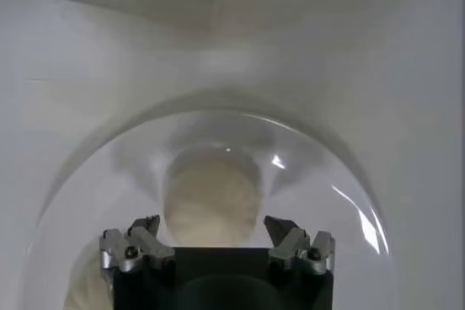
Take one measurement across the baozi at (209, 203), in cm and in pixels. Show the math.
Actual size ≈ 8.3 cm
Opposite edges: (165, 203), (259, 203)
Size in the image = 259 - 165 = 94 px
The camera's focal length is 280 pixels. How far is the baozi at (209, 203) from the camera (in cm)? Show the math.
Distance = focal length · actual size / size in the image = 280 · 8.3 / 94 = 24.7 cm
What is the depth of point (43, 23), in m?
0.25
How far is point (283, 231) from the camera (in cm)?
19.1
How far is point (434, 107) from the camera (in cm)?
27.0
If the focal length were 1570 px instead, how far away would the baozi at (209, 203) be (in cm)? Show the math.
Distance = focal length · actual size / size in the image = 1570 · 8.3 / 94 = 138.6 cm
